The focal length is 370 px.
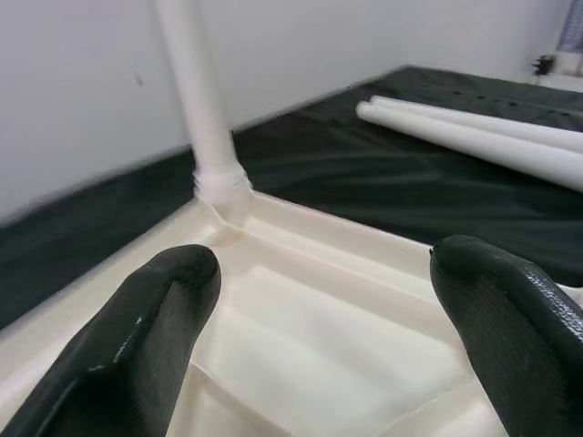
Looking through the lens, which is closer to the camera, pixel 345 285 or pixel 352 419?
pixel 352 419

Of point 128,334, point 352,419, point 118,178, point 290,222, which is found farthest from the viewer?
point 118,178

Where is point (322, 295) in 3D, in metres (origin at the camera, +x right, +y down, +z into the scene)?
(0.022, 0.064, 0.306)

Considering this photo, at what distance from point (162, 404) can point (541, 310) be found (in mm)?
71

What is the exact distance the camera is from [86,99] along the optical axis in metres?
0.420

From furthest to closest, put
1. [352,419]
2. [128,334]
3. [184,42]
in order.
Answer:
[184,42] → [352,419] → [128,334]

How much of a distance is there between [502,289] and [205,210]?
12.36 inches

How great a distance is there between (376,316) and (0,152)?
16.29 inches

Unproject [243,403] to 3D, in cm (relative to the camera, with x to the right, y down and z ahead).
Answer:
(-3.3, 11.9, 23.7)

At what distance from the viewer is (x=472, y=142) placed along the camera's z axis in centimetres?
45.7

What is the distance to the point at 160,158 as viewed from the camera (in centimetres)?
51.1

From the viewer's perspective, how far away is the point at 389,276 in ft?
1.003

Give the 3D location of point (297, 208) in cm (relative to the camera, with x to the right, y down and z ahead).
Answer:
(0.2, -0.9, 36.7)

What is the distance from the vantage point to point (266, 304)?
11.96 inches

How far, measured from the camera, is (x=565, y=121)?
1.647ft

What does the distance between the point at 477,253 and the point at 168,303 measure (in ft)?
0.224

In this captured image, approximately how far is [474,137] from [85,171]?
477 millimetres

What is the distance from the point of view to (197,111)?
32.7cm

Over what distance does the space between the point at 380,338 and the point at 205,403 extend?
127 millimetres

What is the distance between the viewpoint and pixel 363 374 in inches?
9.75

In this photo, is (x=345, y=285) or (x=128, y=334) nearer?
(x=128, y=334)

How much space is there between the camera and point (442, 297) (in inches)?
3.74
